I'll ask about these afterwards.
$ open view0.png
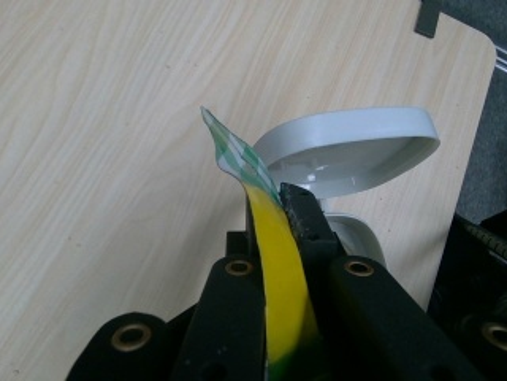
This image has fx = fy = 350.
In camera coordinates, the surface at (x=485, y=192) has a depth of 109.4 centimeters.
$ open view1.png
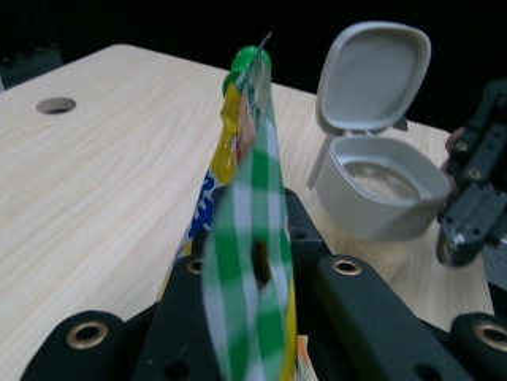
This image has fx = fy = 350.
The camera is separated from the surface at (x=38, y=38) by 212.4 centimeters.
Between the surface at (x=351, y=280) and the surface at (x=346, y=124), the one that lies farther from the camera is the surface at (x=346, y=124).
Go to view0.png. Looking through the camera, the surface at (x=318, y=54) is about 33.4 centimeters away.
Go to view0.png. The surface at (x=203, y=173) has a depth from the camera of 28.9 centimeters.
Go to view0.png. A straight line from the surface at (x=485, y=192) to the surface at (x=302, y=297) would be 125.4 centimeters long.
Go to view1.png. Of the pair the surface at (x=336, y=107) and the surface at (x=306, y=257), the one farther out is the surface at (x=336, y=107).
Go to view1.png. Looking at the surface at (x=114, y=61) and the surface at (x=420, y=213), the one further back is the surface at (x=114, y=61).
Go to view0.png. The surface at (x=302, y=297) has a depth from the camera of 7.0 centimeters.
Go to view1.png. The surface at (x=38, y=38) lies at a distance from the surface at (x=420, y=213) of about 262.7 centimeters.
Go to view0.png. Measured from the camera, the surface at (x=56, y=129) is 27.8 centimeters away.
